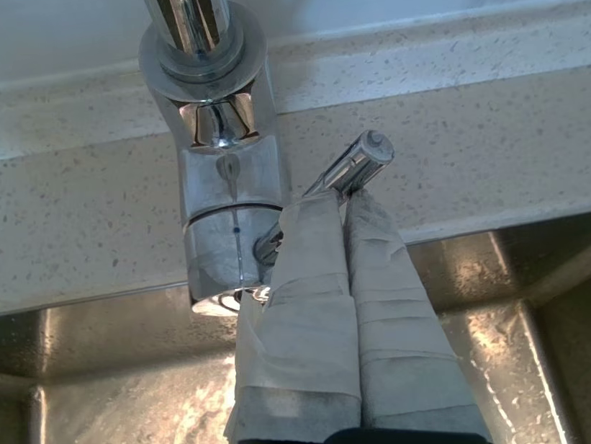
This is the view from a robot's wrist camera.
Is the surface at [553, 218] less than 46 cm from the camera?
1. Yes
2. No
1
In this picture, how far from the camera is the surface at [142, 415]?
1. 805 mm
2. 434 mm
2
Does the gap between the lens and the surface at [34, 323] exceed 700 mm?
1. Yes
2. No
2
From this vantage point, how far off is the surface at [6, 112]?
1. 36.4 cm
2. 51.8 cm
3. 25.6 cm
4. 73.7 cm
3
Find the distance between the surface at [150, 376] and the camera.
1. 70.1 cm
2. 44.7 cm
2
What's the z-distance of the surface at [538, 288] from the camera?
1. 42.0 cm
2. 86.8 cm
1
